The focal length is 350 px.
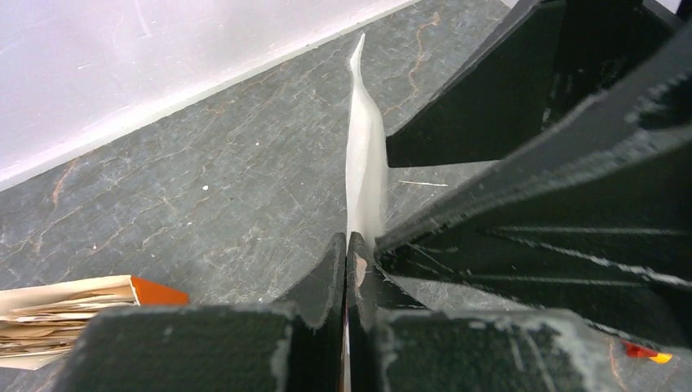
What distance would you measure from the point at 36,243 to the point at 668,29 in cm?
63.0

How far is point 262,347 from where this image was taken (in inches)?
1.24

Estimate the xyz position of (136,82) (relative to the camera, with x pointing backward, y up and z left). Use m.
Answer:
(-0.511, 0.168, 0.314)

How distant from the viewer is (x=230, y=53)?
560 mm

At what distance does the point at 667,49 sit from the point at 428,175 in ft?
1.506

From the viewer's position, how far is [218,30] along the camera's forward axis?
520mm

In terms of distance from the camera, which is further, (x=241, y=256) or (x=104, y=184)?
(x=104, y=184)

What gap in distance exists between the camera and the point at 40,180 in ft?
1.638

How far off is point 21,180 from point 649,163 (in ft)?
2.233

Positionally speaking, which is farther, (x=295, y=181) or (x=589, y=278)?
(x=295, y=181)

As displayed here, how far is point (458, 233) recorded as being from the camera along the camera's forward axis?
0.089 meters

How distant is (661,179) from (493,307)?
0.415 metres

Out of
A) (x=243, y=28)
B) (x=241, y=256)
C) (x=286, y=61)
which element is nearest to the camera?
(x=241, y=256)

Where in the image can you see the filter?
(363,155)

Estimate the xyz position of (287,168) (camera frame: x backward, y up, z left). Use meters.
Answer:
(-0.513, 0.041, 0.093)

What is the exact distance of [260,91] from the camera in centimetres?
57.1

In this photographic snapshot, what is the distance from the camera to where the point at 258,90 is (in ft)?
1.875

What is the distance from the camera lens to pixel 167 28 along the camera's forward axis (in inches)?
18.84
